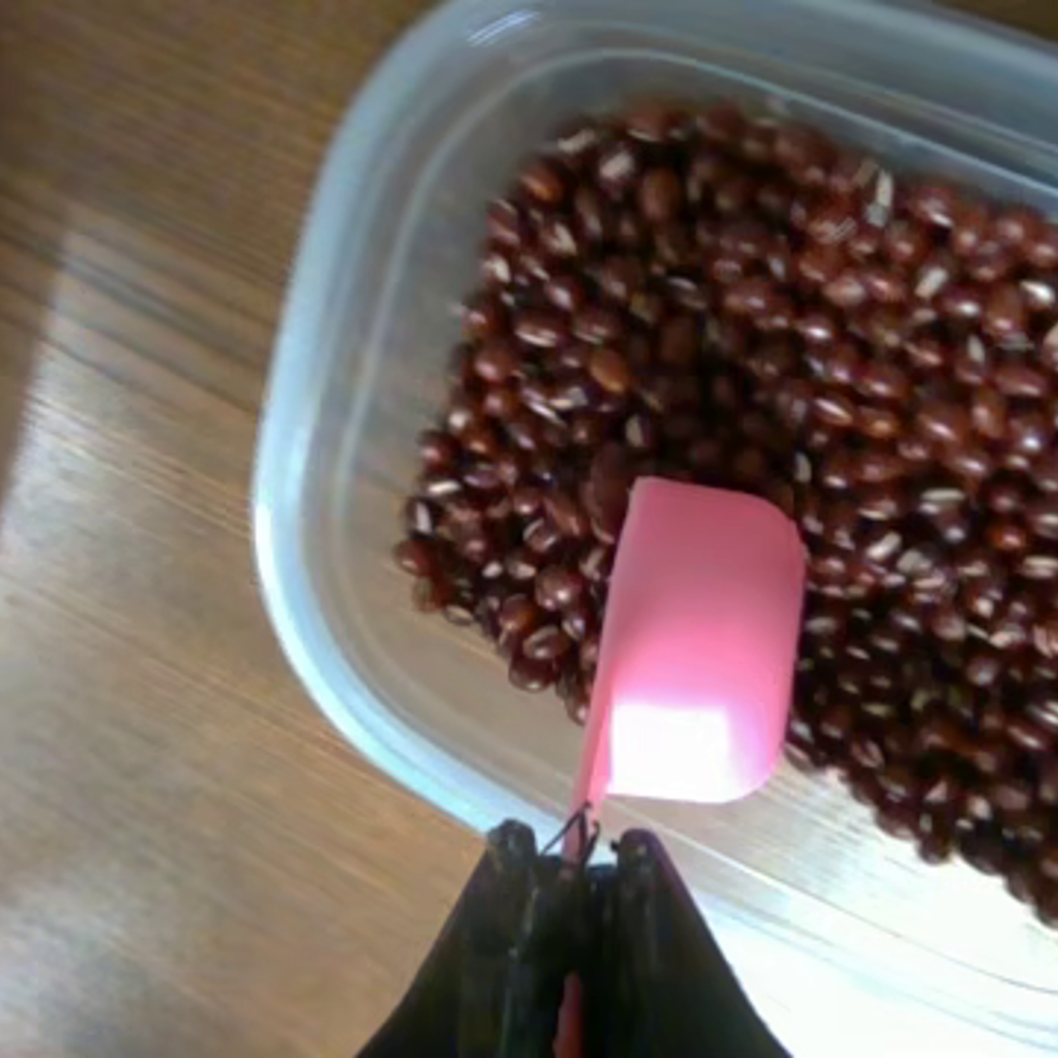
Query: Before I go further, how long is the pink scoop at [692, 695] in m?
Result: 0.042 meters
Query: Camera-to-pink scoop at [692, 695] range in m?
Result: 0.121 meters
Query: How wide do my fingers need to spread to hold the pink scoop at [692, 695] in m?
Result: 0.026 meters
